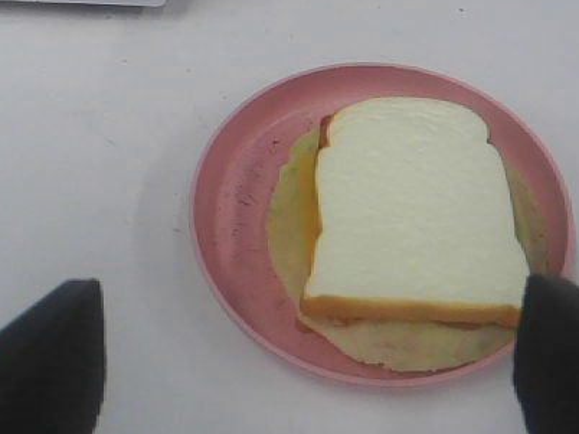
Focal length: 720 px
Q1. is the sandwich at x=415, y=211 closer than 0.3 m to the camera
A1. no

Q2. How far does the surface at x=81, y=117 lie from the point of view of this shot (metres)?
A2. approximately 0.473 m

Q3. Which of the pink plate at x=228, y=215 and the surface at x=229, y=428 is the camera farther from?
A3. the pink plate at x=228, y=215

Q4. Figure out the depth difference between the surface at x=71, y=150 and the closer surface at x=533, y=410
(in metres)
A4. approximately 0.339 m

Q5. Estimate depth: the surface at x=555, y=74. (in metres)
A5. approximately 0.489 m

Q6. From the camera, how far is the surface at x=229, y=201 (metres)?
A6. approximately 0.423 m

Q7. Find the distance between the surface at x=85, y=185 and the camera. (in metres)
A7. approximately 0.441 m

